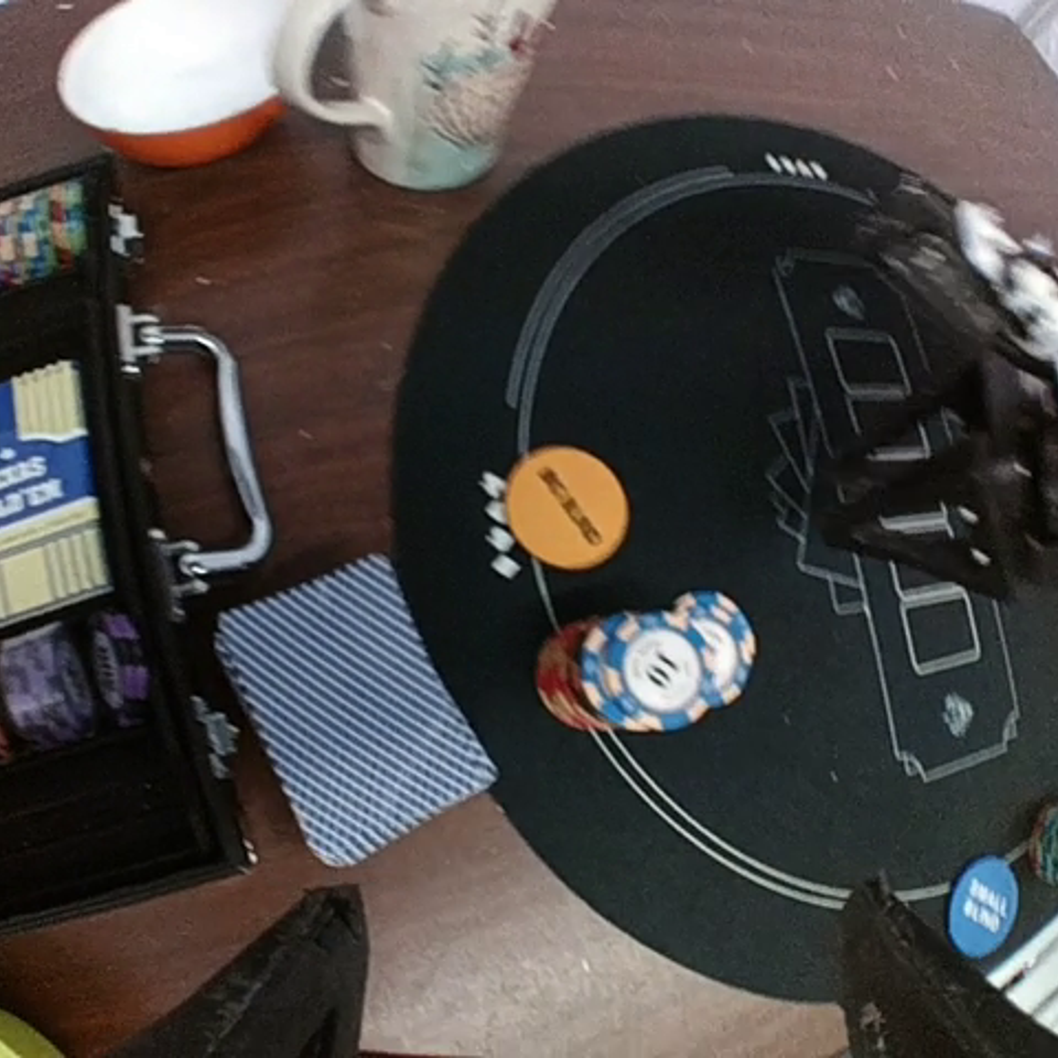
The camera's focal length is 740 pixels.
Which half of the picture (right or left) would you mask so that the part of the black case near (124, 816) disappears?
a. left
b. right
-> a. left
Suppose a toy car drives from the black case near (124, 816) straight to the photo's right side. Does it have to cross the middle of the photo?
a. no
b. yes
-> b. yes
